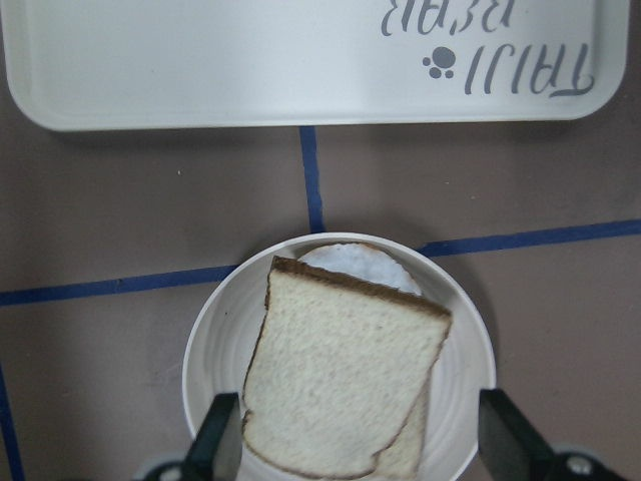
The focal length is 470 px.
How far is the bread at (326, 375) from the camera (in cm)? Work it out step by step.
True span: about 10.0 cm
Edge pixels: (255, 354), (415, 402)
Span in pixels = sqrt((415 - 255)^2 + (402 - 354)^2) = 167 px
Depth = focal length * true span / span in pixels = 470 * 10.0 / 167 = 28.1 cm
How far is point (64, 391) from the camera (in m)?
0.330
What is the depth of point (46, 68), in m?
0.299
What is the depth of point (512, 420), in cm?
12.7
